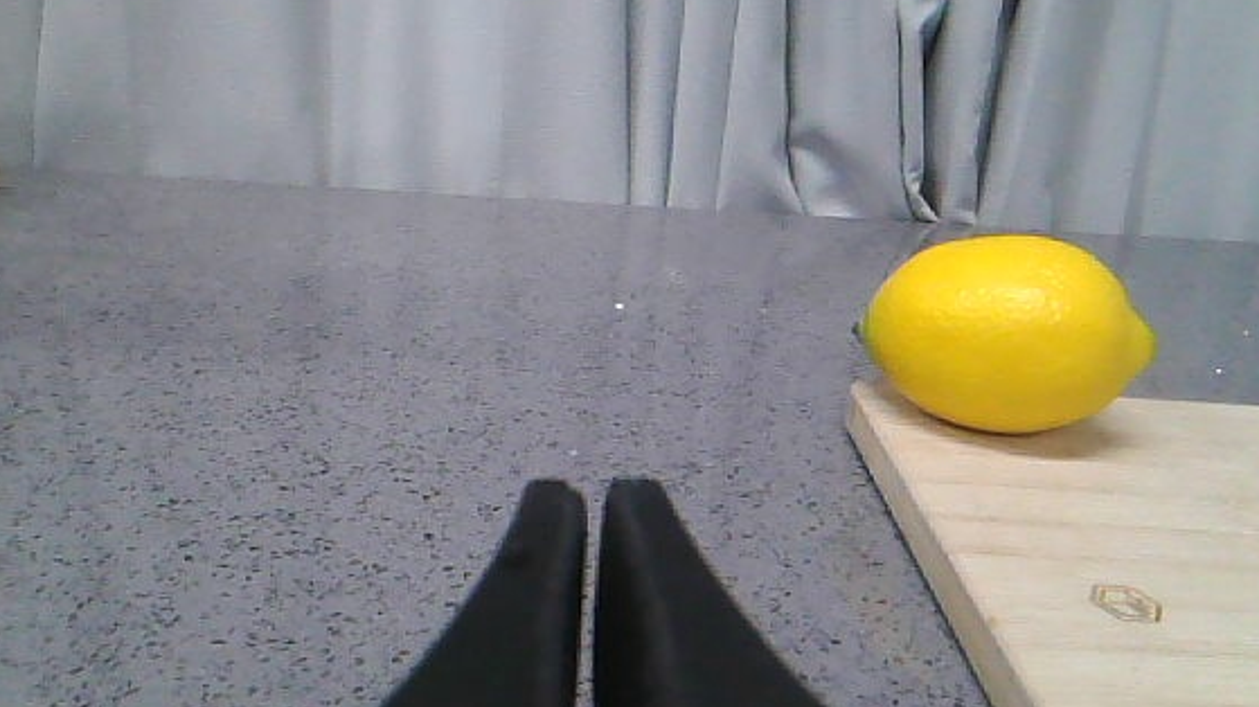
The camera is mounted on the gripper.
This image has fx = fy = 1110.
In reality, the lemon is 72 mm wide.
